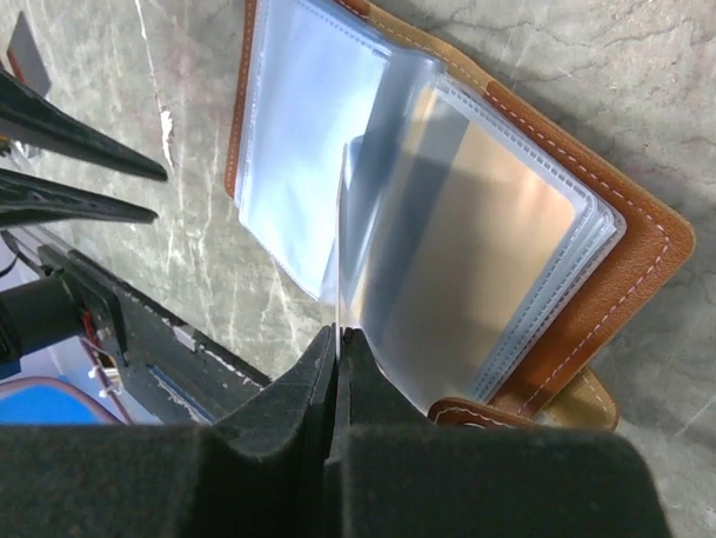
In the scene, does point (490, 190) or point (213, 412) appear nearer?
point (490, 190)

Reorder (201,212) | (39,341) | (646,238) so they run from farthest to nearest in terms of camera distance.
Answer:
1. (39,341)
2. (201,212)
3. (646,238)

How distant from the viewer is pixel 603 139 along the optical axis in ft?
0.370

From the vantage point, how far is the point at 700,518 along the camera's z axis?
0.412 ft

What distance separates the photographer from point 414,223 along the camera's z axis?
139mm

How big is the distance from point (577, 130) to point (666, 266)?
0.037 meters

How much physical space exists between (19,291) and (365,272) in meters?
0.423

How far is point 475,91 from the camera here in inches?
4.78

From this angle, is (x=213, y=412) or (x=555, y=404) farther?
(x=213, y=412)

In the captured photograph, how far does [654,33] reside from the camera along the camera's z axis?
9.9 centimetres

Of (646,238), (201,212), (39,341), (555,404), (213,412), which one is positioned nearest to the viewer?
(646,238)

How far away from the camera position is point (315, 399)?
0.088 m

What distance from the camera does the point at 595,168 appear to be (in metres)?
0.102

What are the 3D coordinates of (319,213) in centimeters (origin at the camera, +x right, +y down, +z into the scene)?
(-1.3, -1.8, 16.5)

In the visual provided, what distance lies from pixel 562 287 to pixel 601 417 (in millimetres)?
35

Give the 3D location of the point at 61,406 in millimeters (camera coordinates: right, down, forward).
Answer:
(-360, 167, 617)

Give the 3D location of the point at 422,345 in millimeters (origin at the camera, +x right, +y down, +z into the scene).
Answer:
(18, 22, 146)

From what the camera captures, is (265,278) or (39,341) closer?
(265,278)

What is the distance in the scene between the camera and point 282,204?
0.591 ft

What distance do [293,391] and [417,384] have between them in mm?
66

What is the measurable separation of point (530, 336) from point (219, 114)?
0.166 m

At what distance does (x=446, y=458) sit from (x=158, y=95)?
268 millimetres

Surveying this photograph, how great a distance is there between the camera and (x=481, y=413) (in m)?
0.113
